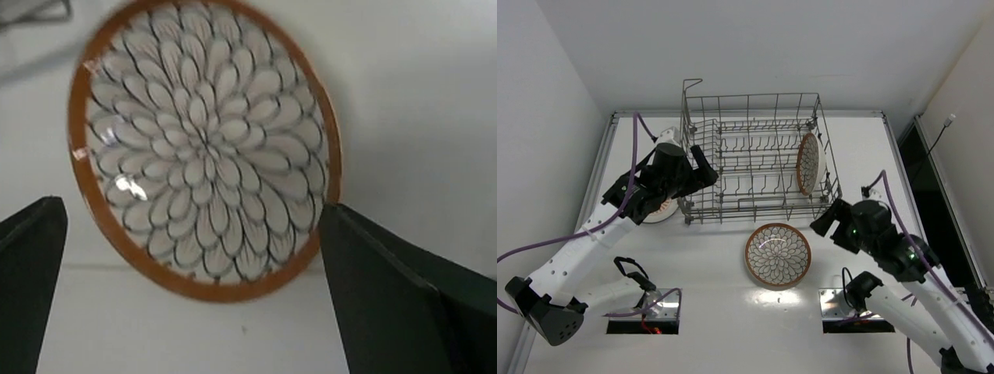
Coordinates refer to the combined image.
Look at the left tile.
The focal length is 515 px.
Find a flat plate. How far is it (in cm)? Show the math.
Position in the image: (205, 142)
Opposite edges: (132, 0), (277, 290)
Size in pixels = sqrt((277 - 132)^2 + (290 - 0)^2) = 324 px
Actual size ≈ 20.5 cm
Distance from the camera = focal length * actual size / size in pixels = 515 * 20.5 / 324 = 32.6 cm
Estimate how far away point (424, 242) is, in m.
0.291
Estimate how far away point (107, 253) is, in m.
0.433
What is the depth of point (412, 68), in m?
0.275
